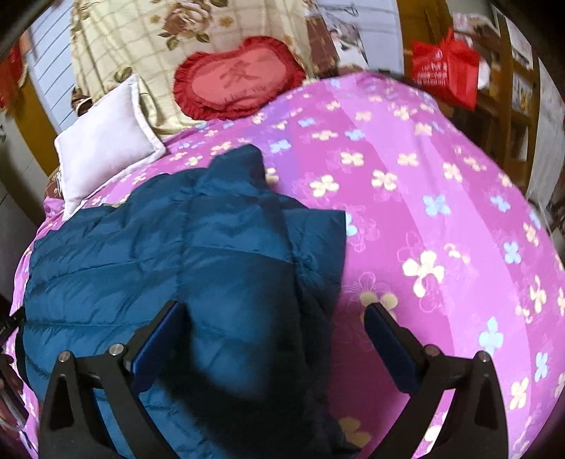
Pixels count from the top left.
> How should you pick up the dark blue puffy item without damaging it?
Pinch a thick fold of the fabric gently and lift slowly, so that the thin shiny material doesn't snag or tear.
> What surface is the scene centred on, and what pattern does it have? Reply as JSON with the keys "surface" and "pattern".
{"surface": "bed with a pink cover", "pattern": "small cream and light blue flowers"}
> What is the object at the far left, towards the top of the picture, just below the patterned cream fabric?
It's a white pillow or cushion.
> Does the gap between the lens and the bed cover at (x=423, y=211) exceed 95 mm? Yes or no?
yes
